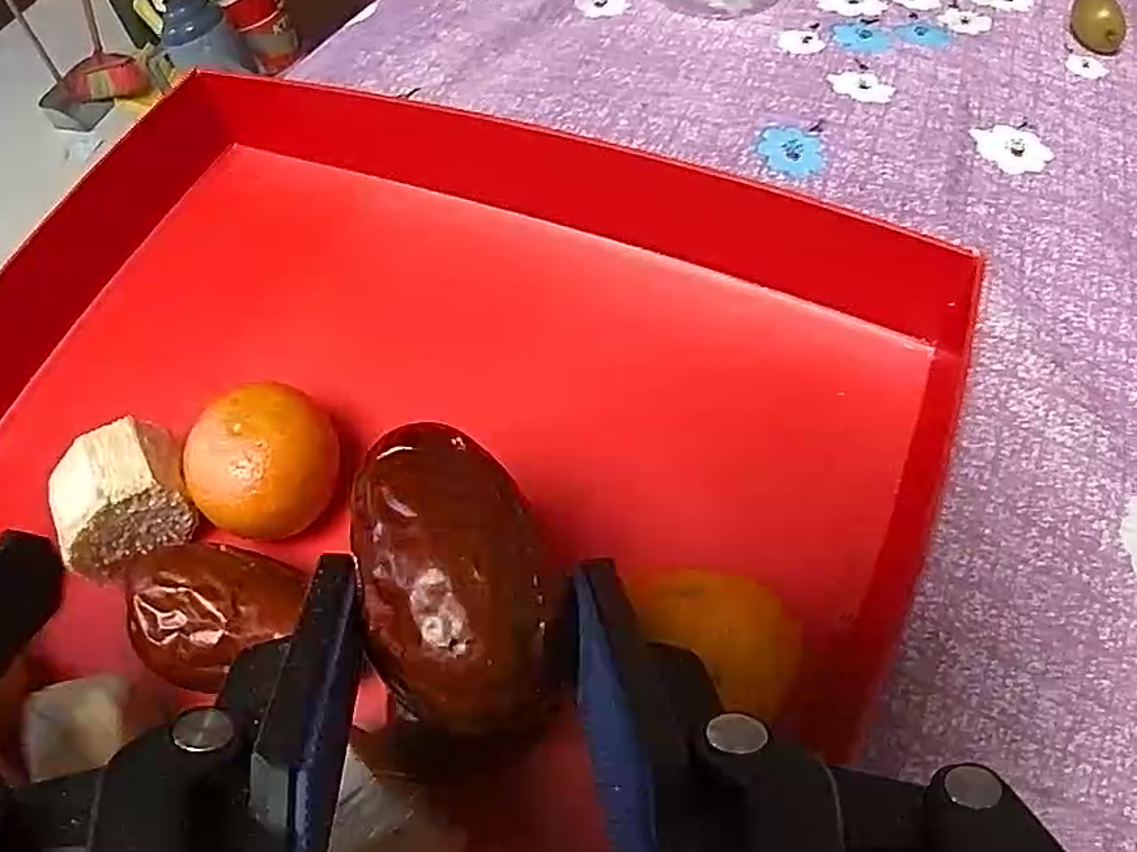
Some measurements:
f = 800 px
What's the large dark red date's width?
1: 3 centimeters
2: 9 centimeters
3: 5 centimeters
4: 16 centimeters
1
Which is the more distant of the large dark red date and the small green fruit?
1: the small green fruit
2: the large dark red date
1
How far away does the tray sit from the point where this was shot?
1: 39 centimeters
2: 19 centimeters
2
